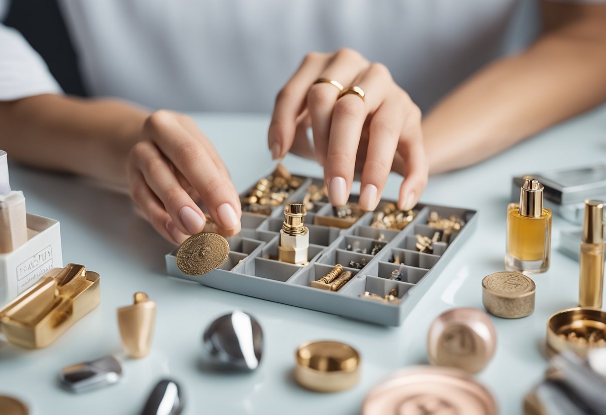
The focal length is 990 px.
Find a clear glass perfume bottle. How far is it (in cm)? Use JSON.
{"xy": [529, 231], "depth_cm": 65.2}
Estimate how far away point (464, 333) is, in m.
0.539
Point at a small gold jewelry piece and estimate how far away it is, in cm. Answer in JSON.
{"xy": [137, 325], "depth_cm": 56.0}
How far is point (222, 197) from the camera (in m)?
0.653
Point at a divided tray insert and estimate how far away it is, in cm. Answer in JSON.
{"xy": [338, 246], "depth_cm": 68.5}
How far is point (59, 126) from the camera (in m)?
0.869
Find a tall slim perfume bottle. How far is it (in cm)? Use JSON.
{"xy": [592, 256], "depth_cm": 59.7}
